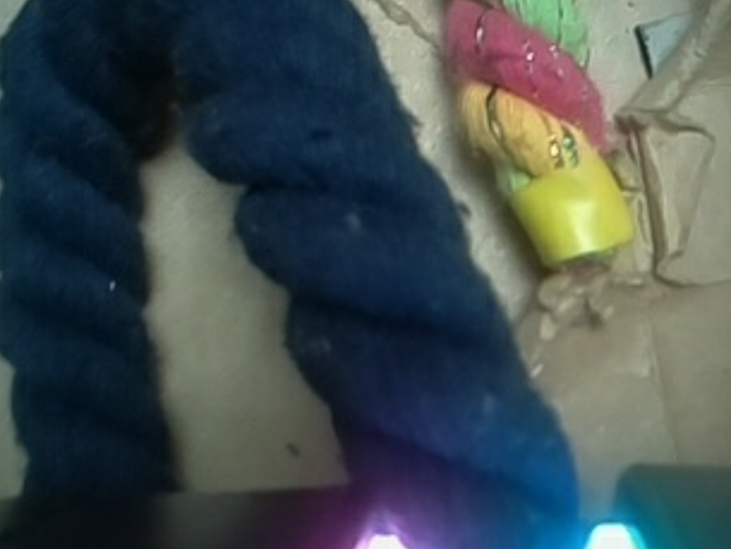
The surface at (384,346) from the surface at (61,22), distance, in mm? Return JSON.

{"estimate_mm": 55}

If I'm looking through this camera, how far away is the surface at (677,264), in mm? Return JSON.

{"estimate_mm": 104}

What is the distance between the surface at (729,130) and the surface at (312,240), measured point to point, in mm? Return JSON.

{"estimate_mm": 61}

